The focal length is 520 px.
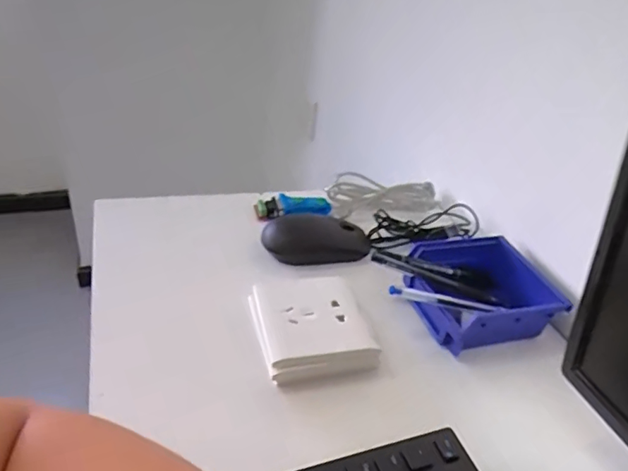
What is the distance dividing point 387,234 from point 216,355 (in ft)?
0.71

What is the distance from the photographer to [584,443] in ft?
1.24

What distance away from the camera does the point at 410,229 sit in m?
0.56

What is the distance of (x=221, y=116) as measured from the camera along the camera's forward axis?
1.433 feet

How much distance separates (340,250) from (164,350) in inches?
7.53

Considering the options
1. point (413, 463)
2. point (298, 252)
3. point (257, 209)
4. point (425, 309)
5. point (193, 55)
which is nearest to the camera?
point (193, 55)

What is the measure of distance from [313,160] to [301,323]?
331 mm

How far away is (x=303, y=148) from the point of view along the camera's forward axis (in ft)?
2.15

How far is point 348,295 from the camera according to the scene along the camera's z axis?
44.1 centimetres

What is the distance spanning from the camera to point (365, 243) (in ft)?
1.79

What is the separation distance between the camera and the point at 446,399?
416mm

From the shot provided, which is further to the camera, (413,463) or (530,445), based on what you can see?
(530,445)

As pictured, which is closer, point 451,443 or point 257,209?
point 451,443

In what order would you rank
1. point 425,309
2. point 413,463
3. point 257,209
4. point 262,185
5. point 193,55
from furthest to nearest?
point 262,185 → point 257,209 → point 425,309 → point 413,463 → point 193,55

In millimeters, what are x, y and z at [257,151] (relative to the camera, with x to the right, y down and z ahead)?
(-60, -91, 565)

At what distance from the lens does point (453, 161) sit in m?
0.78

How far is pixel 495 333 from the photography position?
440 millimetres

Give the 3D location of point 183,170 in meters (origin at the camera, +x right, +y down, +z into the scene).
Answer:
(-0.135, -0.067, 0.543)

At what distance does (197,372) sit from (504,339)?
0.28 metres

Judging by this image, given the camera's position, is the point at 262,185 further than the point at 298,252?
Yes

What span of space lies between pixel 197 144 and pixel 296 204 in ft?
0.47

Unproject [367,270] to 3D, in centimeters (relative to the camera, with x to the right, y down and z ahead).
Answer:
(5.4, 3.5, 52.3)

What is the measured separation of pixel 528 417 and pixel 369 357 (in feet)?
0.42
